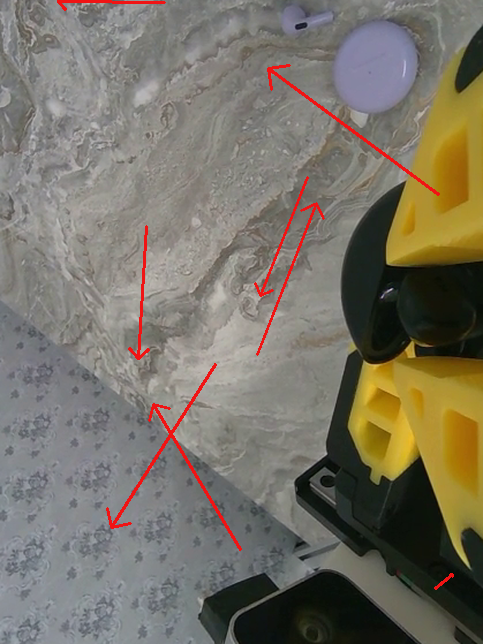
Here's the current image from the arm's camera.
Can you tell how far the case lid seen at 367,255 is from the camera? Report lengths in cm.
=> I'd estimate 10.7 cm.
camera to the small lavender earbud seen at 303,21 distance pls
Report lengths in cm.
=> Somewhere near 27.1 cm.
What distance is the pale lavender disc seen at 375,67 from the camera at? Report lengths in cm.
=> Around 26.1 cm.
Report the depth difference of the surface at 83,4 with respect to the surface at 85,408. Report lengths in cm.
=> That's about -35.7 cm.
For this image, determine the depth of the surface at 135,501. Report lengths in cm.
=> That's 65.4 cm.
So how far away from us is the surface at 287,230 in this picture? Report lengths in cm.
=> Roughly 37.7 cm from the viewpoint.
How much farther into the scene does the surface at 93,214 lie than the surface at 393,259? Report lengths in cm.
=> It's 39.0 cm farther away.
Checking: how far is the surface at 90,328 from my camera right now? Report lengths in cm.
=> Maybe 61.1 cm.
